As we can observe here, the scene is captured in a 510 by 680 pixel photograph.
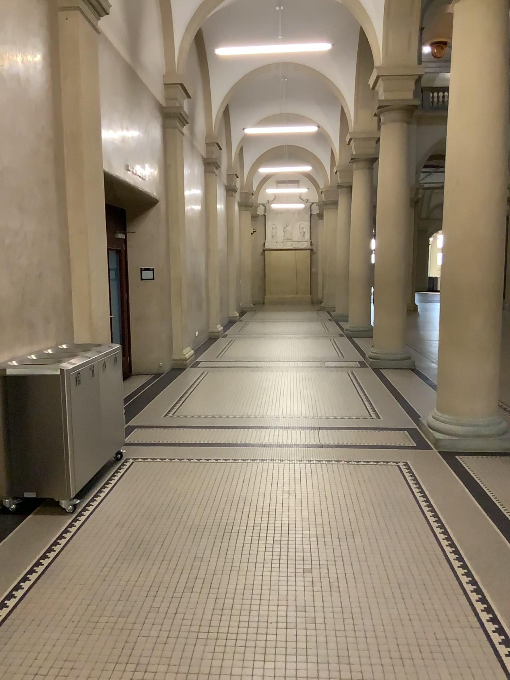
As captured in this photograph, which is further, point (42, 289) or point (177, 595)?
point (42, 289)

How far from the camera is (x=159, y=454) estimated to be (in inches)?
195

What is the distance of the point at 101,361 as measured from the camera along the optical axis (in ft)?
14.7

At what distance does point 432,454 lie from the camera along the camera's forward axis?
189 inches

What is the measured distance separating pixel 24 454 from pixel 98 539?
0.86 metres

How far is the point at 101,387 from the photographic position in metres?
4.51

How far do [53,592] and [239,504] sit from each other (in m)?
1.38

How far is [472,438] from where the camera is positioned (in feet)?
16.0

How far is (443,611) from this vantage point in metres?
2.66

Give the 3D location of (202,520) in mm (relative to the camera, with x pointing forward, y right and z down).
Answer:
(3645, -336, 1215)

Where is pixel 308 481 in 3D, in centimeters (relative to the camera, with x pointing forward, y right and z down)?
(430, 41, 113)

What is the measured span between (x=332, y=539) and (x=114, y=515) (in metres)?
1.44

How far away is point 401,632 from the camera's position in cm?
252

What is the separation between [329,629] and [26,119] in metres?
3.98

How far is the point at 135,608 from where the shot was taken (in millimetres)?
2715

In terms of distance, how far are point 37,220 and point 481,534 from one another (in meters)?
3.88

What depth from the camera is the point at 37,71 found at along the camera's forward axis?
14.4ft

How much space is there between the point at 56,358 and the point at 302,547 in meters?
2.27

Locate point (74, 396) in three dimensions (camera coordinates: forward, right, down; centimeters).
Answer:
(386, -123, 43)
